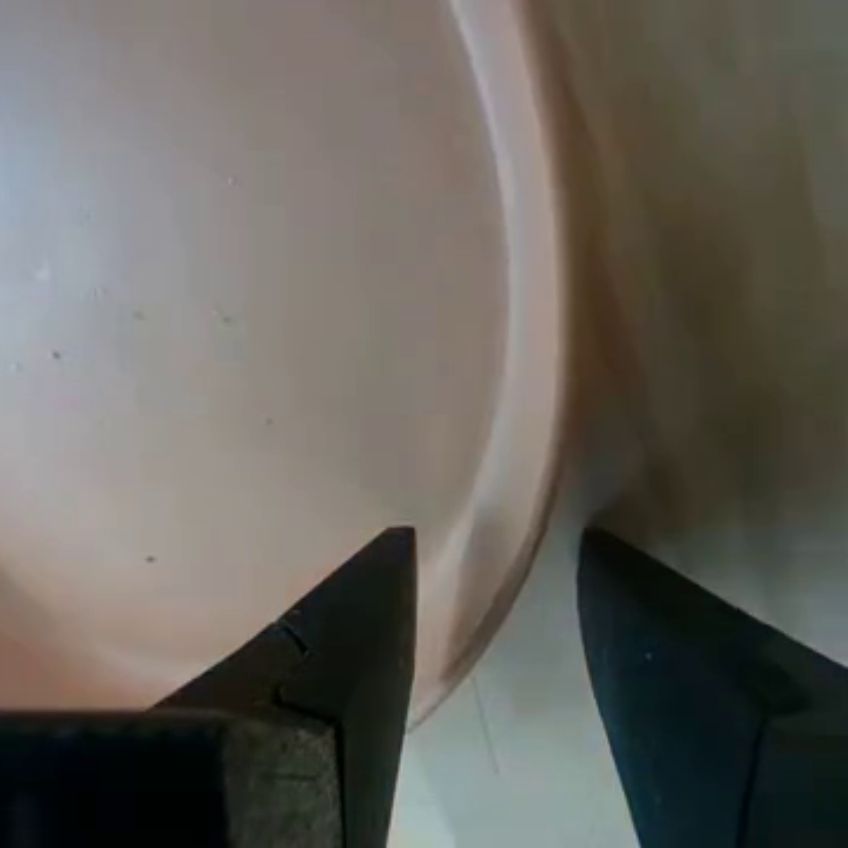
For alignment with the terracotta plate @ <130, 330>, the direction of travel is left.
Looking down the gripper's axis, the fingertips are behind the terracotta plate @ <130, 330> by 2.3 centimeters.
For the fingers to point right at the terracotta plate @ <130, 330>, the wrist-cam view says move up.
